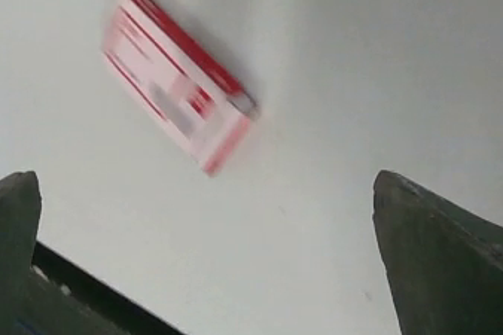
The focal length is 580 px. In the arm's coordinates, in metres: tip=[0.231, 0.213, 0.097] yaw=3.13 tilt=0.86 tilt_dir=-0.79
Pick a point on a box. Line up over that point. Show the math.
Box: pixel (194, 99)
Spot straight below the gripper: (340, 113)
Gap right in the picture ≈ -0.057 m
Gap up in the picture ≈ -0.003 m
Picture right, in the arm's axes = (cos(yaw), sin(yaw)) = (cos(3.13), sin(3.13)) = (-1.000, 0.012)
Picture up, in the arm's axes = (-sin(yaw), cos(yaw)) = (-0.012, -1.000)
Move = gap right × picture right + gap up × picture up = -0.057 × (-1.000, 0.012) + (-0.003) × (-0.012, -1.000) = (0.057, 0.002) m
New position = tip + move = (0.231, 0.213) + (0.057, 0.002) = (0.288, 0.215) m
Distance to move = √(0.057² + 0.002²) = 0.057 m
Lined up before moving (within 0.02 m)? 0.057 ≥ 0.02, so no
